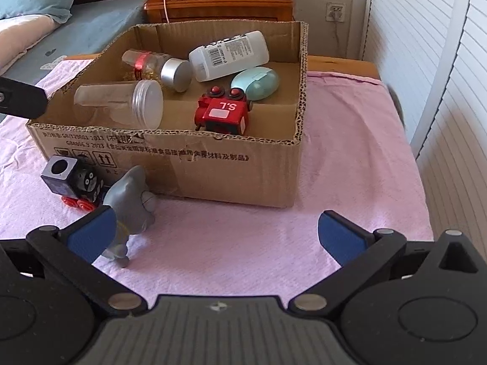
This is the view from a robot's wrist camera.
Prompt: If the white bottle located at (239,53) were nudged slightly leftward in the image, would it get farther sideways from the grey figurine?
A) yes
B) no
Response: B

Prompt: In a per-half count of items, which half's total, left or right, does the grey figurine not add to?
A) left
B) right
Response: B

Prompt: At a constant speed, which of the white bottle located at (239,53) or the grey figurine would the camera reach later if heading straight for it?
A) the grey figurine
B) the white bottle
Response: B

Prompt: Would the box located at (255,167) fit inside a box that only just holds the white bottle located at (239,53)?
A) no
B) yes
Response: A

